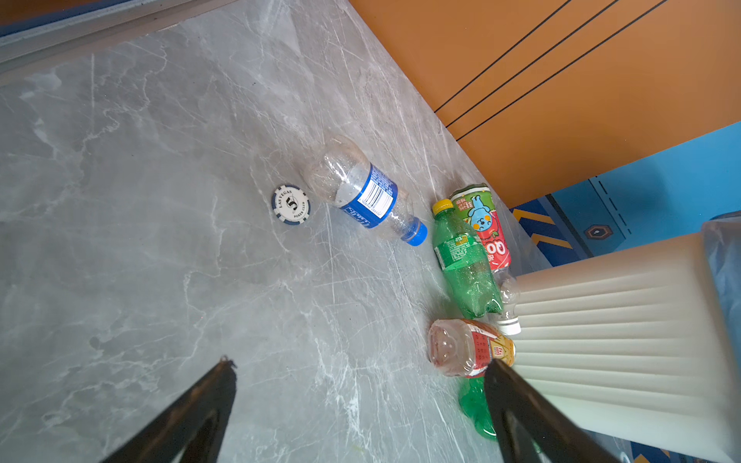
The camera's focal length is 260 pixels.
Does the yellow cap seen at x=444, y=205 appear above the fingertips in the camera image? Yes
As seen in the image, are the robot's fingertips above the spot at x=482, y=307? No
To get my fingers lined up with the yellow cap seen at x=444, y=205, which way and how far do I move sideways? Right 5.0 inches
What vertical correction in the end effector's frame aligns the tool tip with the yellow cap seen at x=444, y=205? Down 2.2 inches
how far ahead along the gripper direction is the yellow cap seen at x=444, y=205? 11.6 inches
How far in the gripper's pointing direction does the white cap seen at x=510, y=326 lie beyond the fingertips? 8.2 inches
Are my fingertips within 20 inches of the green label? Yes
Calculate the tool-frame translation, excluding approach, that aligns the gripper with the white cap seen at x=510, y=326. Right 8.5 inches and down 7.8 inches
